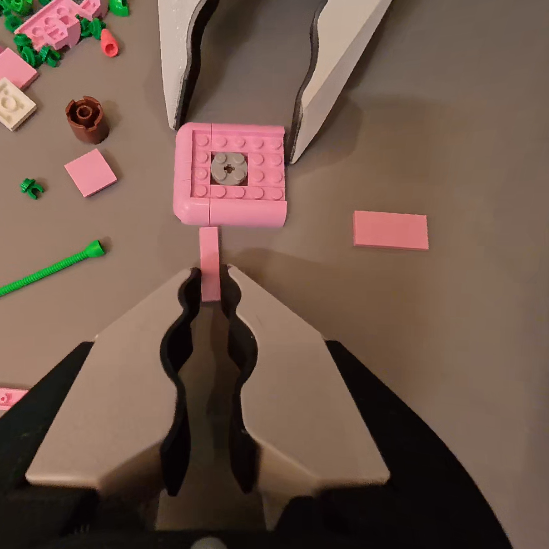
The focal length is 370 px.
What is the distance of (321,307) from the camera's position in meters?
0.159

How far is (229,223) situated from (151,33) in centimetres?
10.7

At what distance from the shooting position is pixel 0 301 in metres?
0.131

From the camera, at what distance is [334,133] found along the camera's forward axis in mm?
187

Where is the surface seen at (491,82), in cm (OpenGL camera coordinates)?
(10.3, 9.2, -21.4)

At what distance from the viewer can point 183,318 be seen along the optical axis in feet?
0.332

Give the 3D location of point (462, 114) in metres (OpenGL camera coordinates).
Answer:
(0.087, 0.075, -0.204)

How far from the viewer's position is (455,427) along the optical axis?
0.506ft

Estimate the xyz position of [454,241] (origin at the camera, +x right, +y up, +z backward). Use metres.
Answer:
(0.077, 0.013, -0.181)

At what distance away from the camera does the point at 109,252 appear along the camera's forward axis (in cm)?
14.7

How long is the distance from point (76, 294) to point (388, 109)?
0.169m

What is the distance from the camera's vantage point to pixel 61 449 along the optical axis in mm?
60

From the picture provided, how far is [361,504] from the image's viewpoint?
2.38 inches

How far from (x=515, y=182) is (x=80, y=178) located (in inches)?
7.80

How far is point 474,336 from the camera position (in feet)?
0.553

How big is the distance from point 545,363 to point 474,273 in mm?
46

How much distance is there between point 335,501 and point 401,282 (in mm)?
122
